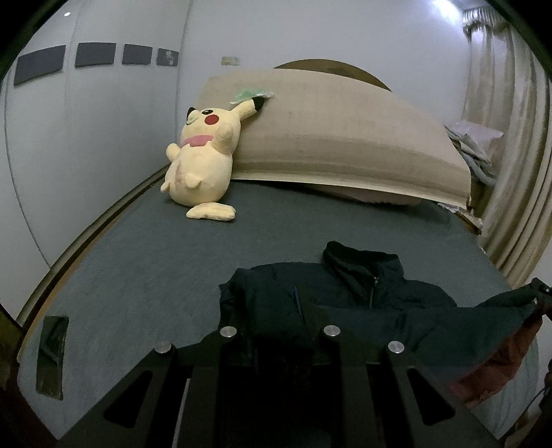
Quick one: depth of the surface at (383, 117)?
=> Roughly 62.0 cm.
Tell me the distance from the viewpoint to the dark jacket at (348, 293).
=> Roughly 35.0 cm.
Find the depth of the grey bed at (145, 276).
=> Roughly 33.2 cm.
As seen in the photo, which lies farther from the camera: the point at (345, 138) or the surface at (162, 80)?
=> The surface at (162, 80).
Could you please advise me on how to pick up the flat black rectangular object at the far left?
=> Gently, by its long edges.
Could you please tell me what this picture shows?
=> A dark jacket is spread out on a grey-covered bed, with a yellow plush toy leaning against the beige headboard.
